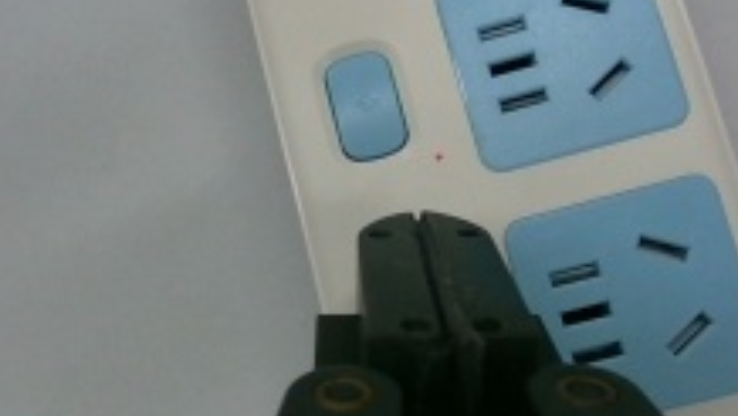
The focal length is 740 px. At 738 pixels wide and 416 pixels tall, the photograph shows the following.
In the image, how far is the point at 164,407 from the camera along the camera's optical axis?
0.493 feet

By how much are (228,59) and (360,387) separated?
0.348 ft

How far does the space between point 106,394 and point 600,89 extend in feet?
0.374

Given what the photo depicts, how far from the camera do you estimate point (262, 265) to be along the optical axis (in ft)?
0.501

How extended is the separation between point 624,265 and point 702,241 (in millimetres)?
13

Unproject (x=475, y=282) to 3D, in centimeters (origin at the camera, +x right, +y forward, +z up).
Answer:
(1.2, 8.4, -0.9)

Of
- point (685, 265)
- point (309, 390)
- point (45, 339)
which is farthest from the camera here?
point (45, 339)

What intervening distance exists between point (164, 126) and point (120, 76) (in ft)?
0.053

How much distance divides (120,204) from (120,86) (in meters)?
0.027

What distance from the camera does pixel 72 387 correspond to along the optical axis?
153 millimetres

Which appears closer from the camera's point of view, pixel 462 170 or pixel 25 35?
pixel 462 170

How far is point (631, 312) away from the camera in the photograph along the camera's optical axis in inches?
4.52

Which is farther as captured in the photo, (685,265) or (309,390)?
(685,265)

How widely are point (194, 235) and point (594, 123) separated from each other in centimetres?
8.4

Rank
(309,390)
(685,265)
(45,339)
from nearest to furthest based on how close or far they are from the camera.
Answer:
1. (309,390)
2. (685,265)
3. (45,339)

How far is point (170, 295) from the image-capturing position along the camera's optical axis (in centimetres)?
15.4

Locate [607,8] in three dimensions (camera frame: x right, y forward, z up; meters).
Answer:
(0.039, 0.122, 0.033)

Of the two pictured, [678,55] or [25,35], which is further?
[25,35]

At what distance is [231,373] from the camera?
0.492 ft

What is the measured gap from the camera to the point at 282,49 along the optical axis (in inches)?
5.08

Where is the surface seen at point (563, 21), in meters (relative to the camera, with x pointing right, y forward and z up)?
(0.032, 0.123, 0.031)

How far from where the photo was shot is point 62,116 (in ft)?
0.533

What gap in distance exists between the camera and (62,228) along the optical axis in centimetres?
15.9
